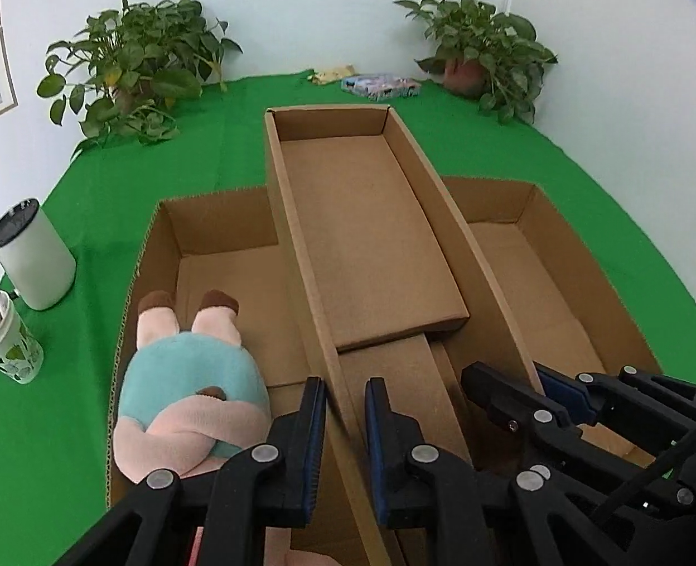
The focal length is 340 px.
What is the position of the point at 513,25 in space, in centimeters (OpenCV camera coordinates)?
(47.8, -75.1, 69.4)

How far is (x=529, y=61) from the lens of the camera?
27.50 inches

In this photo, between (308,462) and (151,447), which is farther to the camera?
(151,447)

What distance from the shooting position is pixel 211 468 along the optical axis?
0.142 meters

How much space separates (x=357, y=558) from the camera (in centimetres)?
18.0

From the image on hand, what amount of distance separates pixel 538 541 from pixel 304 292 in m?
0.106

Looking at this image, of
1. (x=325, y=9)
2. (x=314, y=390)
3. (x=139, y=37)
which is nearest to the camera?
(x=314, y=390)

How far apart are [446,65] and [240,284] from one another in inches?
38.46

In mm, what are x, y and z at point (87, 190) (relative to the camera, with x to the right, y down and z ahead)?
(-458, -169, 461)

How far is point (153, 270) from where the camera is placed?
10.56 inches

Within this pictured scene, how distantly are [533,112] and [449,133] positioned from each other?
402 mm

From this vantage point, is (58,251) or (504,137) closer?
(58,251)

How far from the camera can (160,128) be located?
60.6 cm

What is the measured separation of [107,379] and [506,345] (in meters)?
0.322

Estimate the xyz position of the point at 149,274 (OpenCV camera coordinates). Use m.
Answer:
(-0.169, -0.009, 0.258)

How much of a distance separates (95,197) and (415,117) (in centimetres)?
67.6

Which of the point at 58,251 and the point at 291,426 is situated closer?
the point at 291,426

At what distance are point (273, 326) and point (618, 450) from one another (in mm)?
379

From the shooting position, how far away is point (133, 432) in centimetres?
13.6

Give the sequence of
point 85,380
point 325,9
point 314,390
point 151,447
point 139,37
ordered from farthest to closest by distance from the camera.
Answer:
point 325,9, point 139,37, point 85,380, point 151,447, point 314,390

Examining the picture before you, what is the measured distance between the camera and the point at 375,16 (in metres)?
0.805

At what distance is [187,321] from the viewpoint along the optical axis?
11.83 inches

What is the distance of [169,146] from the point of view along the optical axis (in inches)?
22.01
